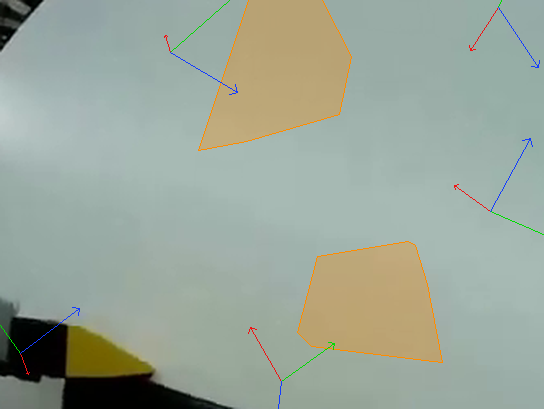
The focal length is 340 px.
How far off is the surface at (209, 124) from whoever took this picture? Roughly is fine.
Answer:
193 millimeters, roughly.
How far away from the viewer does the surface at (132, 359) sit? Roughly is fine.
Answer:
125 millimeters, roughly.
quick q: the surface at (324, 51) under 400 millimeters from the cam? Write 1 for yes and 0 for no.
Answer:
1
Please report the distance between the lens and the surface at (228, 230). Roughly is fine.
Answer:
I'd estimate 159 millimeters.
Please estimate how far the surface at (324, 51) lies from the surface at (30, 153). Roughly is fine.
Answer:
254 millimeters or so.
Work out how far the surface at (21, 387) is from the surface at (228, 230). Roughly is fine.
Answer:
Estimated: 169 millimeters.
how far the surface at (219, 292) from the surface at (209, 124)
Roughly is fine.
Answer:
Around 97 millimeters.
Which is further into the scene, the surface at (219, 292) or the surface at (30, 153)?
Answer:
The surface at (30, 153) is the more distant one.
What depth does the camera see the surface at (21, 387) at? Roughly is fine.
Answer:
The camera is 153 millimeters from the surface at (21, 387).
